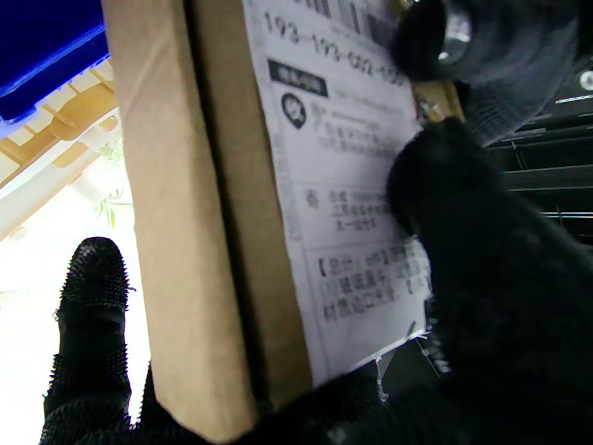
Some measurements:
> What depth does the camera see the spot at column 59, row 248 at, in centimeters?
49.0
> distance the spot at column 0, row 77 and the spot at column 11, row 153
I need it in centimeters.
41.8
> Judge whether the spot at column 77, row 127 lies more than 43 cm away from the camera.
yep
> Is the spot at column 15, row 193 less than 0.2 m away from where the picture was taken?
nope
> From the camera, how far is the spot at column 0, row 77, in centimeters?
18.2
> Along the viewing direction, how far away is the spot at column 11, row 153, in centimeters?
49.0
